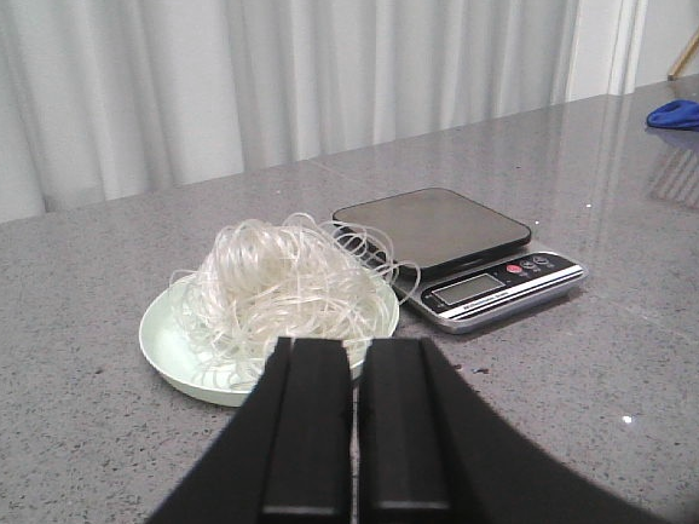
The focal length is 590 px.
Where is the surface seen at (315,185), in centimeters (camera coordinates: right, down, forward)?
(-4.3, -9.5, 73.6)

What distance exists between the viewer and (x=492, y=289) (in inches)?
17.56

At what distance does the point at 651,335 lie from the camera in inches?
16.76

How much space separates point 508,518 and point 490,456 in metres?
0.012

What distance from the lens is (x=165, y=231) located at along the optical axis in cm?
61.9

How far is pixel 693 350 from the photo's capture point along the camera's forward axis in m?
0.408

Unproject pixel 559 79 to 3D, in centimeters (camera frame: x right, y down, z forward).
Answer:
(39.6, -34.4, 110.7)

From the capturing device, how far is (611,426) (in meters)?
0.346

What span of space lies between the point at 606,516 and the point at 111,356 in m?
0.410

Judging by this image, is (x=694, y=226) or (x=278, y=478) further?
(x=694, y=226)

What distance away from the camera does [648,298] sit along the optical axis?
471 mm

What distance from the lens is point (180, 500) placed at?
70 millimetres

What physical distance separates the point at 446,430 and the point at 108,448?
1.021 ft

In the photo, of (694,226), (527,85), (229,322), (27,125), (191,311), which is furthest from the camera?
(527,85)

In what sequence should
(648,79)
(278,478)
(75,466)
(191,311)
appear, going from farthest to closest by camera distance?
(648,79), (191,311), (75,466), (278,478)

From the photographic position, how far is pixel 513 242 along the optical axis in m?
0.490

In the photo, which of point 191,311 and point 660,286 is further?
point 660,286

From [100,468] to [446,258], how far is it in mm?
274

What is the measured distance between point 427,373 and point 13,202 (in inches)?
26.76

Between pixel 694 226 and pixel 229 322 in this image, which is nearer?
pixel 229 322

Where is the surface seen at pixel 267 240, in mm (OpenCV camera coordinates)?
(-53, -14, 385)

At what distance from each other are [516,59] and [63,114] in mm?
724

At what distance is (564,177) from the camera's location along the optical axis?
73.1 cm
